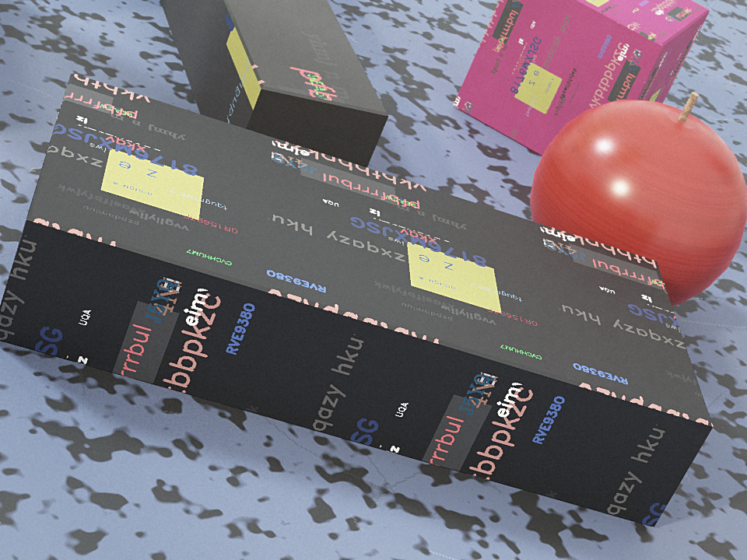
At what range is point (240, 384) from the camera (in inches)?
17.49

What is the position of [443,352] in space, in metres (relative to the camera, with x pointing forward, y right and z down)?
(0.441, 0.018, 0.019)

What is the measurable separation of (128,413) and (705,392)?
8.33 inches

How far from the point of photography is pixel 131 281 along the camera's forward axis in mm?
427

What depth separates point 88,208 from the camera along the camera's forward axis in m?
0.43

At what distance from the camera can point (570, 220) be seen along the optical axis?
0.55 meters

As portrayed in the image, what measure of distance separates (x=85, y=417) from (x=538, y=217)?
19.9cm

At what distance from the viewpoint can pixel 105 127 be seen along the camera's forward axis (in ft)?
1.54

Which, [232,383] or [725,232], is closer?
[232,383]

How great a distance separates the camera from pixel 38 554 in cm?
37.5

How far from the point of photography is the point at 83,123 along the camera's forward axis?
1.533 feet

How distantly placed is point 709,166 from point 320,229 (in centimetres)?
14.9

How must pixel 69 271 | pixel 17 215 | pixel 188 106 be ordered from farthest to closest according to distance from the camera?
pixel 188 106
pixel 17 215
pixel 69 271

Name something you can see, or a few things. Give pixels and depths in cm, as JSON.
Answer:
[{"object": "box", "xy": [573, 61], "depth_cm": 64.7}]

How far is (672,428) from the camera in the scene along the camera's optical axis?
0.46 m

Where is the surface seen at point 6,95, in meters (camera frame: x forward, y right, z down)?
(0.548, -0.120, -0.060)

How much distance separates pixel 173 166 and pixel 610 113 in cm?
16.4

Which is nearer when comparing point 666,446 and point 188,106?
point 666,446
